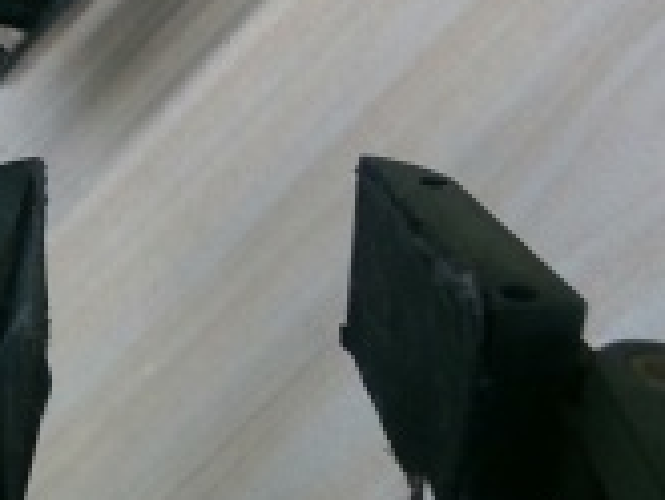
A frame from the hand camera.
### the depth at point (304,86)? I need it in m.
0.177 m

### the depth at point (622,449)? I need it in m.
0.071 m

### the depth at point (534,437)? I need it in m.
0.081 m

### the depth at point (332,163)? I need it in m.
0.180 m

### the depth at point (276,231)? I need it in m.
0.180 m

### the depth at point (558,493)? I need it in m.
0.082 m

